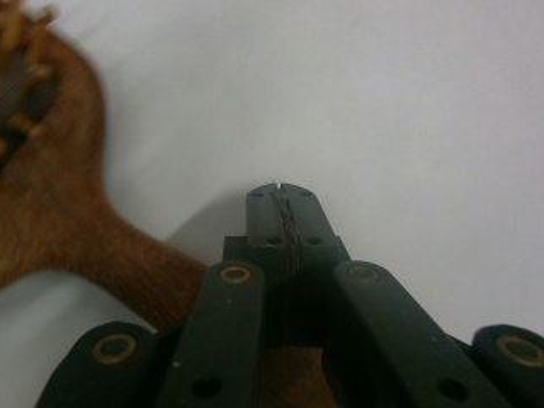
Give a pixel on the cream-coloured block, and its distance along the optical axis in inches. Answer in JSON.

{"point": null, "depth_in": null}

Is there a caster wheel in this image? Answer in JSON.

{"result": false}

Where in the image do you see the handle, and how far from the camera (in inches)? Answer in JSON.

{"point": [138, 276], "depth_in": 3.2}

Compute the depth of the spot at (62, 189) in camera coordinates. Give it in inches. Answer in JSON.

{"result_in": 3.2}

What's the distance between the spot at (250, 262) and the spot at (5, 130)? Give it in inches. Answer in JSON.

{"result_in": 2.5}

